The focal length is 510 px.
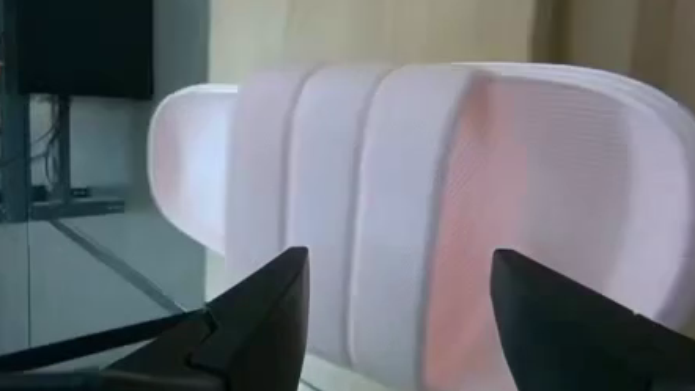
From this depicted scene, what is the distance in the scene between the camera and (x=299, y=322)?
0.093 m

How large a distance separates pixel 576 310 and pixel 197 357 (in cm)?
5.4

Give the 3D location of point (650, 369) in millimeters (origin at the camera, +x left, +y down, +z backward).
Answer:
(-36, 20, -59)

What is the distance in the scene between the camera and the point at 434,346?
5.34 inches

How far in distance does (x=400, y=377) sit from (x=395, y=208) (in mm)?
46

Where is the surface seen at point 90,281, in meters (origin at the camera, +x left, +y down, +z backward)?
(1.594, 0.535, -3.185)

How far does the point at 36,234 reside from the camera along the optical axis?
4.001 m

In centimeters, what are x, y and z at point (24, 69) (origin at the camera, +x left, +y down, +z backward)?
(131.2, -51.2, -205.9)

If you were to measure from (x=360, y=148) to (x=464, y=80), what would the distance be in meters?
0.032

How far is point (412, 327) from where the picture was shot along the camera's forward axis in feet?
0.432

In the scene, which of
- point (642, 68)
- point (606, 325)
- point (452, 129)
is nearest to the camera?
point (606, 325)

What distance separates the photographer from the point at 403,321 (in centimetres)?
13.3

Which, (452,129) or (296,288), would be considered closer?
(296,288)

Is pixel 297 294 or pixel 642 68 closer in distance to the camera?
pixel 297 294

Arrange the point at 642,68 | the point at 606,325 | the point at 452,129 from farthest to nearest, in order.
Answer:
the point at 642,68
the point at 452,129
the point at 606,325

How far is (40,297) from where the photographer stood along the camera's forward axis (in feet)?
13.151

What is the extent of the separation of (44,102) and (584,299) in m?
3.052

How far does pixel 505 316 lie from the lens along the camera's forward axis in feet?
0.319

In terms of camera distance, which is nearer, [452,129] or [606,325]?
[606,325]

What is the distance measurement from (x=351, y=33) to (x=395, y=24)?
0.024m

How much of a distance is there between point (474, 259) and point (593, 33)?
10.7 cm

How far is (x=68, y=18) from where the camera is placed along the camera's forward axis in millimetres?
2146

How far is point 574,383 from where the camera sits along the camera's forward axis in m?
0.074
